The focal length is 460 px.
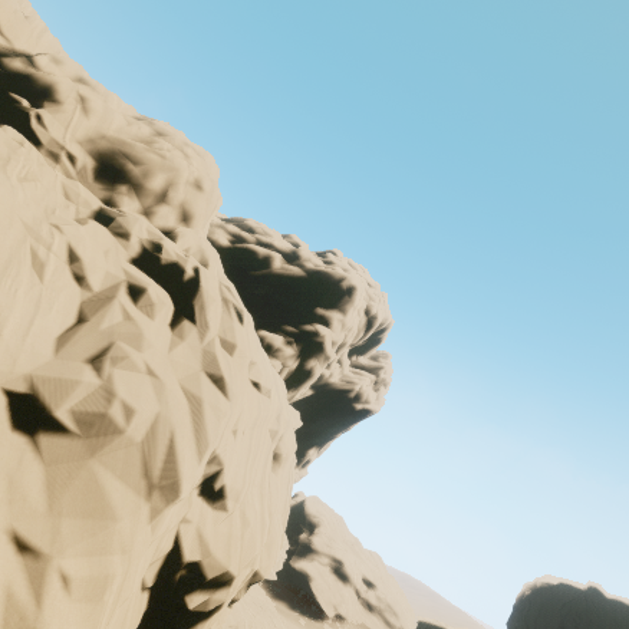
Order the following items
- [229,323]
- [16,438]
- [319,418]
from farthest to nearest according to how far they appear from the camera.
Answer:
[319,418] → [229,323] → [16,438]

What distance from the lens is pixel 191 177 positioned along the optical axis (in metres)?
25.5

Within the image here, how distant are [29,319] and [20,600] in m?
7.04

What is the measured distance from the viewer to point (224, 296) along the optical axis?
19.6 metres

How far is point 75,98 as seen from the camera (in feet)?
77.4

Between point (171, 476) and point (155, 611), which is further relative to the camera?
point (155, 611)

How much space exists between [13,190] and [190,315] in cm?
680

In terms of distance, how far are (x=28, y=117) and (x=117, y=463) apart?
55.9 feet

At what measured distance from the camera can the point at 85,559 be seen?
9.74 metres

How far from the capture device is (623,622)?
51303 millimetres

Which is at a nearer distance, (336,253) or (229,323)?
(229,323)

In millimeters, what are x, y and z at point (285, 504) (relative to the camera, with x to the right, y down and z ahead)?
(-1362, 8996, 20999)

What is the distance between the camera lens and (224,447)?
50.5 ft

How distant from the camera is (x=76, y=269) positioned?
15.3 m

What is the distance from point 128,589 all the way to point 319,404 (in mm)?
34993

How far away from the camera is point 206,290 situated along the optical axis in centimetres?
1856

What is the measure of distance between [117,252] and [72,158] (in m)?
6.77

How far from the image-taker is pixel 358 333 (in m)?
46.1

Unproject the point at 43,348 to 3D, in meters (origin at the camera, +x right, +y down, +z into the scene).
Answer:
(-7.27, 0.97, 12.64)

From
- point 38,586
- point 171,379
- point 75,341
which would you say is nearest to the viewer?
point 38,586

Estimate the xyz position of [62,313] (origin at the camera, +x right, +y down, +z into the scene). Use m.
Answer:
(-7.39, 0.04, 13.86)

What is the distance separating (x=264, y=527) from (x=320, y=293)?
23.8m

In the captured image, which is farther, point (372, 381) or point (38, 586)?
point (372, 381)
